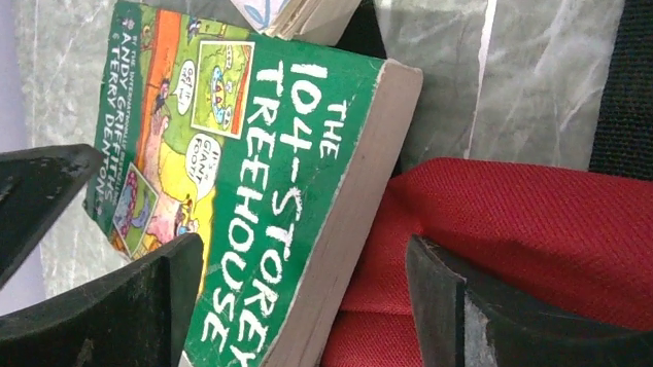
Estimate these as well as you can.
If the red fabric at (577, 223) were shoved to the right across the picture, would it head toward the edge or the middle?
the edge
Pushing the red fabric at (577, 223) leftward: does that bring it nearer the image centre?
yes
